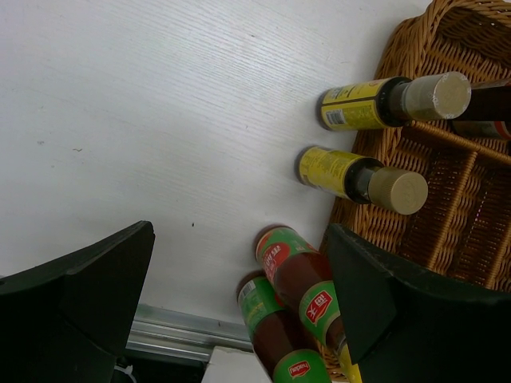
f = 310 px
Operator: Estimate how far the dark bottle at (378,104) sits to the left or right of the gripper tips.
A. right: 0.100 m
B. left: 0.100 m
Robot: A
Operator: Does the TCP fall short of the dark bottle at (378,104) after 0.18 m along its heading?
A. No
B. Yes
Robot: A
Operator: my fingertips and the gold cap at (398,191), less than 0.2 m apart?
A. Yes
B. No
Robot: A
